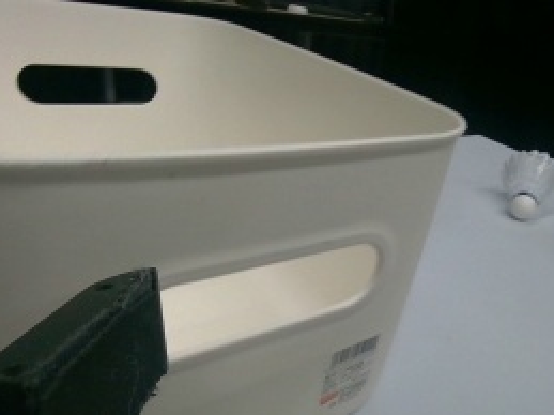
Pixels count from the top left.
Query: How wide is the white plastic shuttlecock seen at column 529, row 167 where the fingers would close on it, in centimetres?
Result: 5.5
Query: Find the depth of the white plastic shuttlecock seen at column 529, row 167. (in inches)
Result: 19.8
